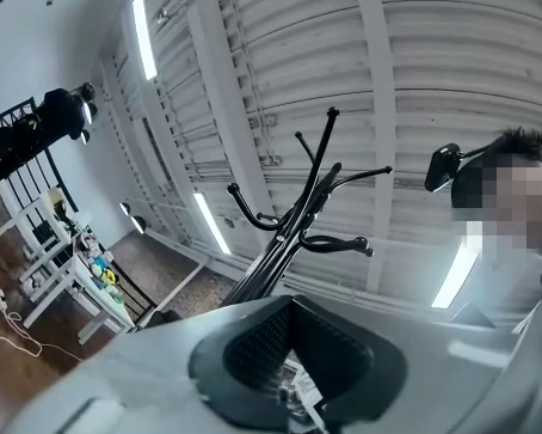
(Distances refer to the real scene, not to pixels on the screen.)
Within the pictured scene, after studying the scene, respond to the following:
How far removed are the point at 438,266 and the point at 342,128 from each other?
2095 millimetres

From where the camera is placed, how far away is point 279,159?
2179 millimetres

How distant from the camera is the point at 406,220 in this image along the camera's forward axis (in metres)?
1.687

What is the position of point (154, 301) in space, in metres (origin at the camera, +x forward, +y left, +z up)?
(3.632, 2.697, -1.962)

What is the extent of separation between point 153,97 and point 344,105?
3.389 metres

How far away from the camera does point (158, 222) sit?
18.488 ft

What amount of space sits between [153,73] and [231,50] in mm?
997

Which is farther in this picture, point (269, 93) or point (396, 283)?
point (396, 283)

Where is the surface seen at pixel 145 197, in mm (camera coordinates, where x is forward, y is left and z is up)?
(5462, 4257, 594)

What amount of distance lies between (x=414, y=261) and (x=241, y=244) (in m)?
3.121

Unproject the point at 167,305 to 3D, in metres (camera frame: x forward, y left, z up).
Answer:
(3.473, 2.250, -1.917)

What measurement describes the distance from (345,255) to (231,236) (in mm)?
2388

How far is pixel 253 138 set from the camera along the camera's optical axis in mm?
2200

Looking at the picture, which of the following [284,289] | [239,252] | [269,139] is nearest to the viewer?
[269,139]

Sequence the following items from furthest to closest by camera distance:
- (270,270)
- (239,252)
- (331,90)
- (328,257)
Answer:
(239,252) → (328,257) → (331,90) → (270,270)

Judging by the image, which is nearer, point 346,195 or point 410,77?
point 410,77

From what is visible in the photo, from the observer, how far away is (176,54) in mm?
2003

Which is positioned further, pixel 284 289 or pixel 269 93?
pixel 284 289

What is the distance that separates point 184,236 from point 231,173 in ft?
11.097

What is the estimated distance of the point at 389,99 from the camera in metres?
0.997

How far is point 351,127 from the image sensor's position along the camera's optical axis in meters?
1.496

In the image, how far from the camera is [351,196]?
1920 millimetres

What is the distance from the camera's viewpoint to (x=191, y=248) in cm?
489.1
